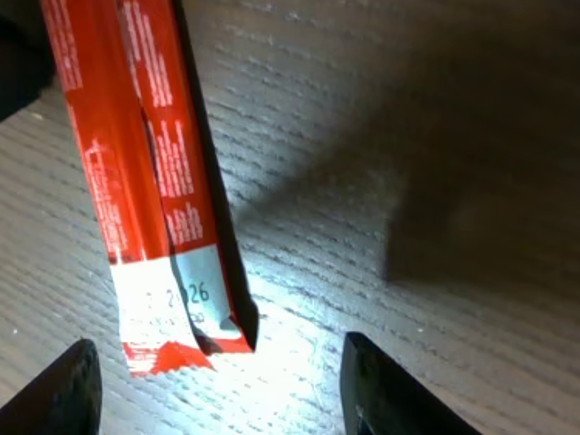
Which of these is closer to the viewer: pixel [161, 160] or pixel [39, 361]?
Pixel [161, 160].
How long would a straight line from pixel [529, 297] to pixel [39, 361] be?
13.3 cm.
How far is pixel [540, 251] to pixel [109, 23]?
9.8 cm.
Report the depth value at pixel [540, 251].
10.6 cm.
Estimate how far from the lens pixel [529, 297] is.
10.9 cm.
Tell me the distance between pixel [163, 285] and pixel [248, 116].
4.2 cm.
